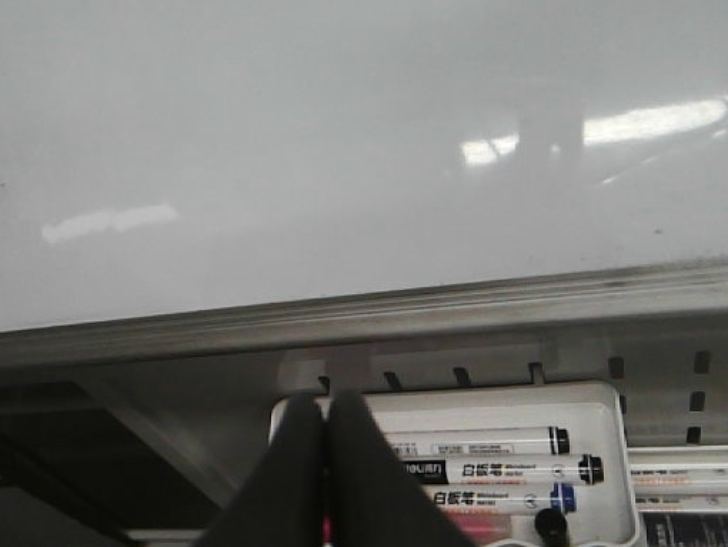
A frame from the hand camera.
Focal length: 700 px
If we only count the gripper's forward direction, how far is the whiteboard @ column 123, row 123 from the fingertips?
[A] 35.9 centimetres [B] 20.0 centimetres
B
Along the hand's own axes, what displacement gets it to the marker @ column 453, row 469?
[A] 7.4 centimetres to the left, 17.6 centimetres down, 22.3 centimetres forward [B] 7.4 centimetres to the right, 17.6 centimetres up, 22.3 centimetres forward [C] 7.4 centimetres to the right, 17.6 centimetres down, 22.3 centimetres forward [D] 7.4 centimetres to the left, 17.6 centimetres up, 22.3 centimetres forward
C
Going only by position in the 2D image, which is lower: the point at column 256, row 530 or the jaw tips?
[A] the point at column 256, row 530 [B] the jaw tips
A
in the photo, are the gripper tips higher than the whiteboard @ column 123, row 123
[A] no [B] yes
A
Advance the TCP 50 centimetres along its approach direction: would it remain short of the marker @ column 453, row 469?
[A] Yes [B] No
B
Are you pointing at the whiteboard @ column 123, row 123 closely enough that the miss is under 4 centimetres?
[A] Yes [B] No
B
